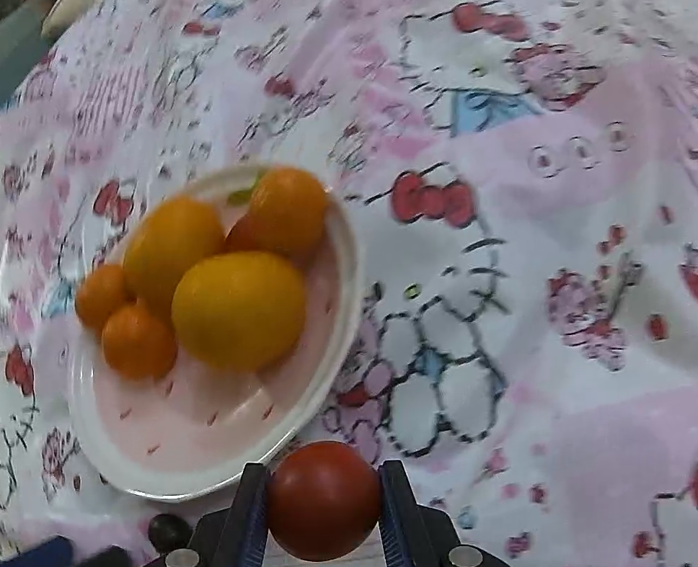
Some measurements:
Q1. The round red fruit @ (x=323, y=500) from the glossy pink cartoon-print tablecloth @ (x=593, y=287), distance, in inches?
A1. 5.6

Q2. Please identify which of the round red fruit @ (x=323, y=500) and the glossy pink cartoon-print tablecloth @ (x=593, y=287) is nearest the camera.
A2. round red fruit

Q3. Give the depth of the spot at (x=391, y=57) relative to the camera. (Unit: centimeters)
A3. 27.4

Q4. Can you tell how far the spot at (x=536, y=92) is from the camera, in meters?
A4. 0.215

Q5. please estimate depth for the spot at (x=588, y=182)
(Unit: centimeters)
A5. 18.4

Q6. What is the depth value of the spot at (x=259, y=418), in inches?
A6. 7.8

